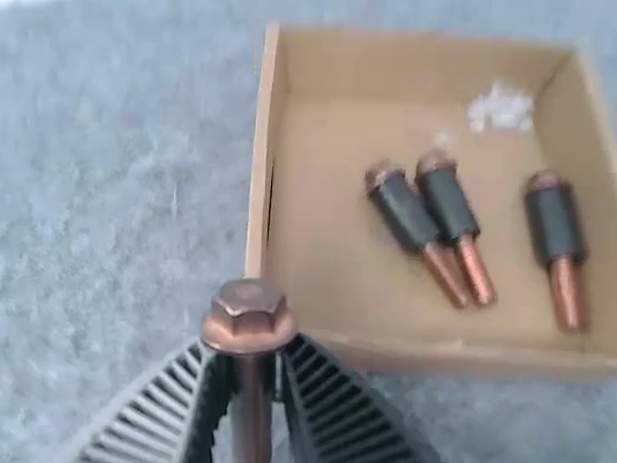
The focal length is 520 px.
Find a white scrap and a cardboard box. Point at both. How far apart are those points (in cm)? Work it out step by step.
White scrap: at (504, 109), depth ~ 26.9 cm
Cardboard box: at (351, 98), depth ~ 28.1 cm
Difference in the image plane ~ 7.8 cm
Depth difference = 28.1 - 26.9 = 1.2 cm
Total distance = sqrt(difference in the image plane**2 + depth difference**2) = sqrt(7.8**2 + 1.2**2) = 7.9 cm
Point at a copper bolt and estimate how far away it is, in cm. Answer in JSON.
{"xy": [248, 326], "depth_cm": 10.8}
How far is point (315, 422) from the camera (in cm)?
9.2
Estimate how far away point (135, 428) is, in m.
0.088
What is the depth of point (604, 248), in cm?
21.7
